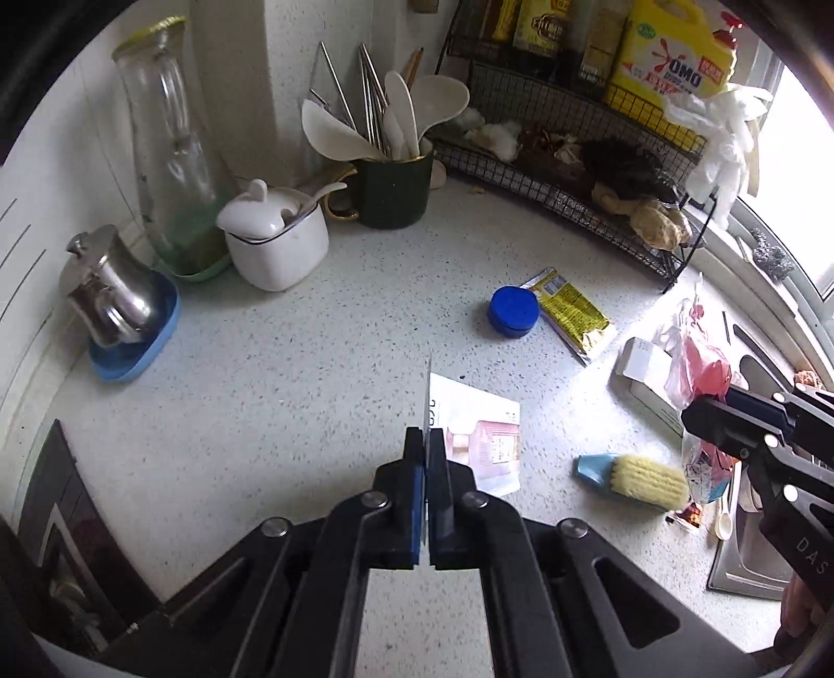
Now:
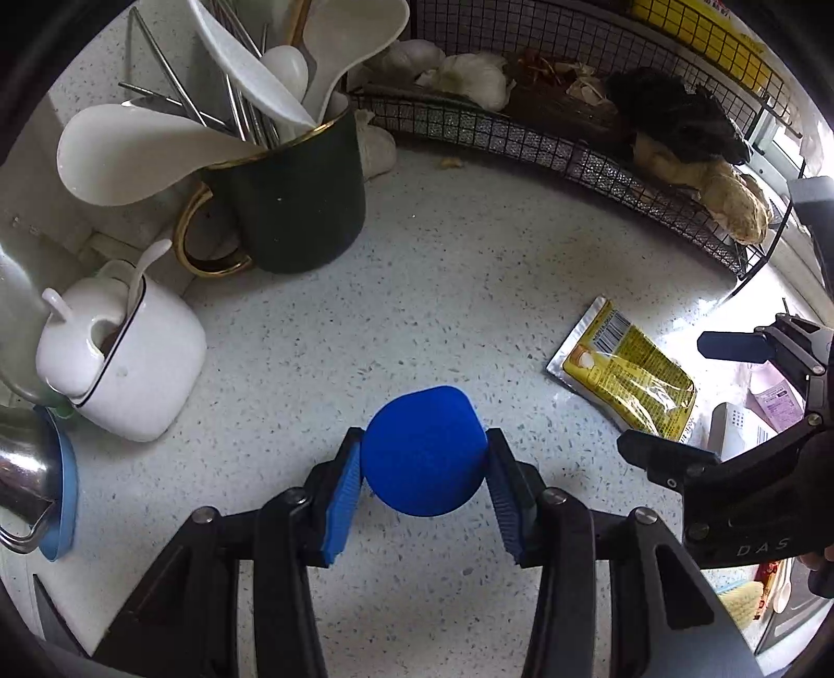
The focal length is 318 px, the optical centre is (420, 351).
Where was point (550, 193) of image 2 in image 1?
[535, 215]
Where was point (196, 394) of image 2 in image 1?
[312, 276]
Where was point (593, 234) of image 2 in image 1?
[557, 240]
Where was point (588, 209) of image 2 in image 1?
[557, 227]
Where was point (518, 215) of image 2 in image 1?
[512, 224]
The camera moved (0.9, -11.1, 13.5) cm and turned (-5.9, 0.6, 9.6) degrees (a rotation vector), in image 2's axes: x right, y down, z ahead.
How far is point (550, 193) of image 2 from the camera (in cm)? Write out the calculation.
Match in image 1: (535, 215)
Lens distortion: too large to triangulate
Estimated depth ≈ 21.3 cm
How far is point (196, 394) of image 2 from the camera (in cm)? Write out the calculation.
Match in image 1: (312, 276)
Lens distortion: too large to triangulate
Estimated depth ≈ 15.3 cm
